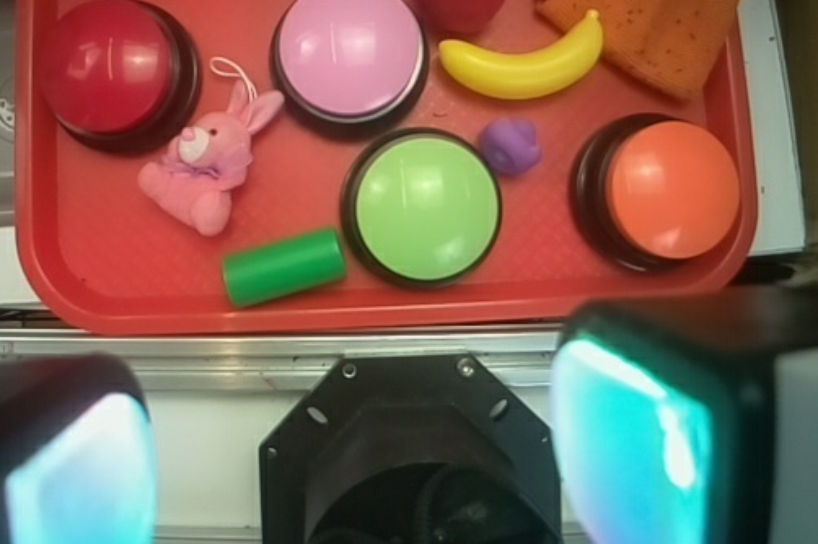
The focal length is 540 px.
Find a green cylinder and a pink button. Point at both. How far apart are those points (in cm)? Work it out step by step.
Green cylinder: at (285, 267), depth ≈ 27.4 cm
Pink button: at (347, 51), depth ≈ 27.3 cm
Offset across the image ≈ 11.5 cm
Depth offset = 27.4 - 27.3 = 0.1 cm
Straight-line distance = √(offset across the image² + depth offset²) = √(11.5² + 0.1²) = 11.5 cm
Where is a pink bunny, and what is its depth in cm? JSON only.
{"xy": [201, 163], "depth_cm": 27.1}
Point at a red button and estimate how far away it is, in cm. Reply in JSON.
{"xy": [118, 72], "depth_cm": 27.1}
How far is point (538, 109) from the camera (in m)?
0.30
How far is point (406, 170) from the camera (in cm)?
27.3
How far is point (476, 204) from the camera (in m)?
0.27
